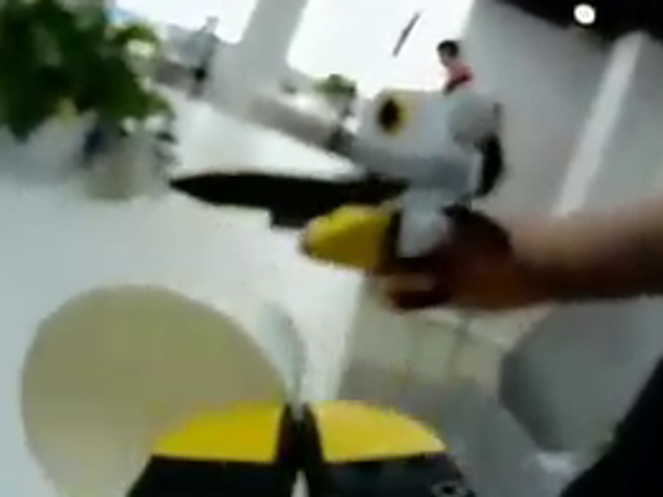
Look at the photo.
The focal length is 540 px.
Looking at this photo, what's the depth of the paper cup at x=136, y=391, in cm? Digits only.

11.6

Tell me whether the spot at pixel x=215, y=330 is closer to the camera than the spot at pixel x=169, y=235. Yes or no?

Yes.

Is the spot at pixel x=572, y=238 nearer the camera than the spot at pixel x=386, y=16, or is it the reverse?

spot at pixel x=572, y=238

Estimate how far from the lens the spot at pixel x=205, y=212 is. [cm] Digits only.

95.1

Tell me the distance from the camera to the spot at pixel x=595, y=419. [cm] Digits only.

112.5

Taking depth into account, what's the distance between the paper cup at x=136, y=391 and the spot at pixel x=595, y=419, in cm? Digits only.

126.4

